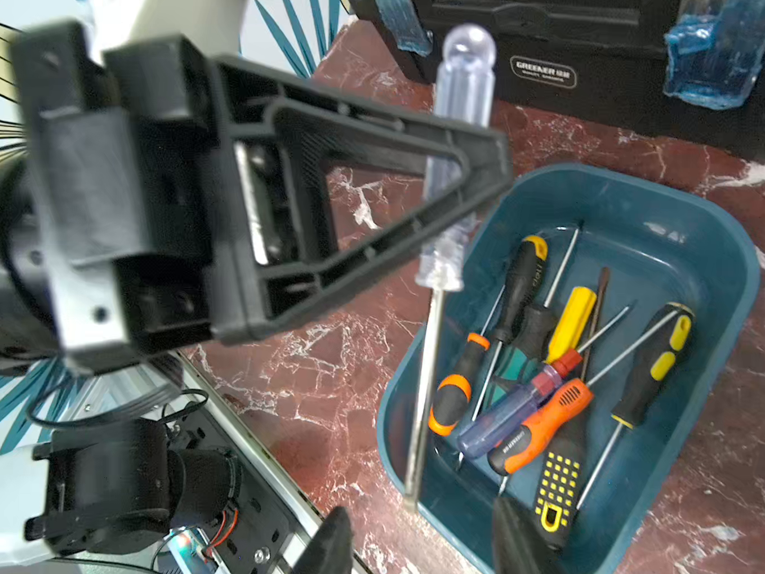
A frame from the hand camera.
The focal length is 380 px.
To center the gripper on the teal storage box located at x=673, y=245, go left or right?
right

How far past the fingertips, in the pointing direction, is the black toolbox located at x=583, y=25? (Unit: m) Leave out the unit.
0.241

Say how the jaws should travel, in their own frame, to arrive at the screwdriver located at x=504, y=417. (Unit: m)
0.057 right, 0.092 down, 0.136 forward

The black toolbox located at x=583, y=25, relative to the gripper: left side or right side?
right

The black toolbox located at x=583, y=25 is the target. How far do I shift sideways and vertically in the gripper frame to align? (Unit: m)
0.107 right, 0.129 up

